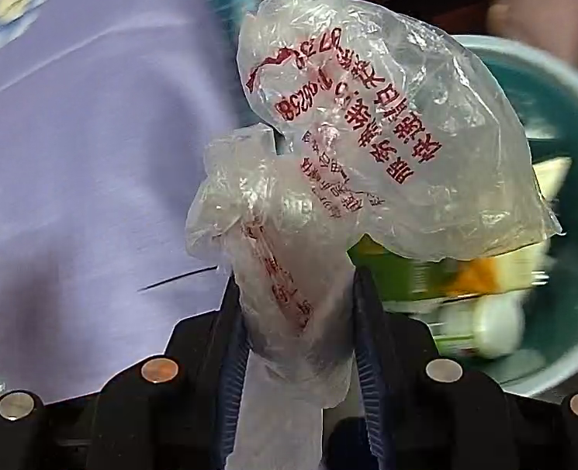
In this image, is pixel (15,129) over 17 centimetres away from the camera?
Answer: yes
